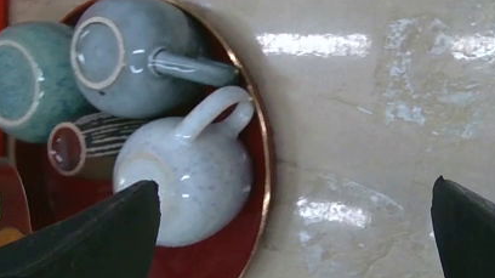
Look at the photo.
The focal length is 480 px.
> Sideways distance, fingertips to the white speckled mug (centimetres)? Round it.
7 to the left
> How far must the jaws travel forward to reach the level of the white speckled mug (centimetres)? Round it. Just the number.
12
